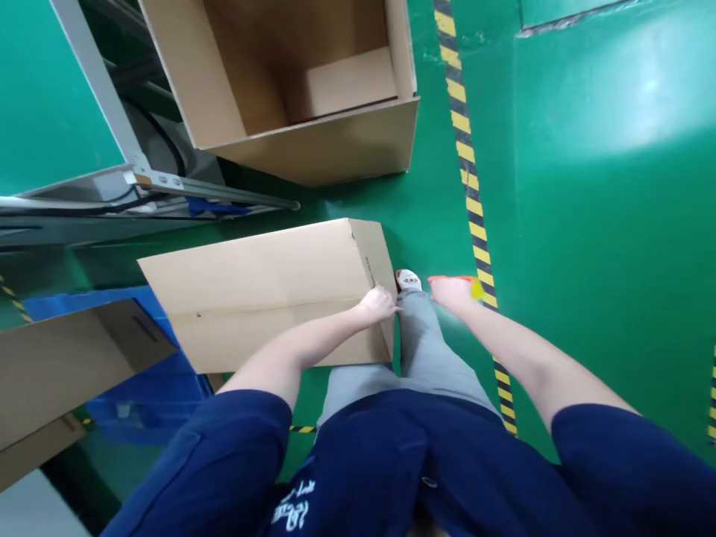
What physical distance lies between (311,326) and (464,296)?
30.9cm

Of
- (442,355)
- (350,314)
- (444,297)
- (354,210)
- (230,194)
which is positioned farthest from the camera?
(354,210)

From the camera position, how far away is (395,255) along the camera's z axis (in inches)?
44.51

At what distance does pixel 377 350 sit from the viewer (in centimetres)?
58.8

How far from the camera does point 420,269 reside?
1.143 m

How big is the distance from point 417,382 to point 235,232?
1295 millimetres

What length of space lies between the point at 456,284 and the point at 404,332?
32.1cm

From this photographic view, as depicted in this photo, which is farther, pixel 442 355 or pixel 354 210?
pixel 354 210

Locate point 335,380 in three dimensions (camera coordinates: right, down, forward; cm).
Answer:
(-5.8, 38.6, 62.8)

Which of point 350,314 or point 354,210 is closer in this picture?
point 350,314

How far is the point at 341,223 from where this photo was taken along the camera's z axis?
0.499 m

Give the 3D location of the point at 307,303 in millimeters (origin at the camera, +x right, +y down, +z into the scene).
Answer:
(-123, 114, 584)

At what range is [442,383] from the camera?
1.659ft

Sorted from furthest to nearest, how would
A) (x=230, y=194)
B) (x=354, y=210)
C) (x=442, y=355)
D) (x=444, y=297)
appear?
(x=354, y=210) → (x=230, y=194) → (x=442, y=355) → (x=444, y=297)

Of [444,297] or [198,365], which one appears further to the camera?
[198,365]

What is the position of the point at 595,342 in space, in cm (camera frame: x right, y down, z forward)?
(100.5, 41.4, 100.1)

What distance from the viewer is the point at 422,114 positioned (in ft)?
2.899

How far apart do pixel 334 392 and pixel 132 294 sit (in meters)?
1.579

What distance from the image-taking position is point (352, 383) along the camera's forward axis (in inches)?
22.46

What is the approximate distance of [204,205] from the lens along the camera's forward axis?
744 mm

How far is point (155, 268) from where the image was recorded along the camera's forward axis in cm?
63.0

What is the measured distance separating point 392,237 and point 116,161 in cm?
91.0

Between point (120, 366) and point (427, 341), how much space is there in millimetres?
1497
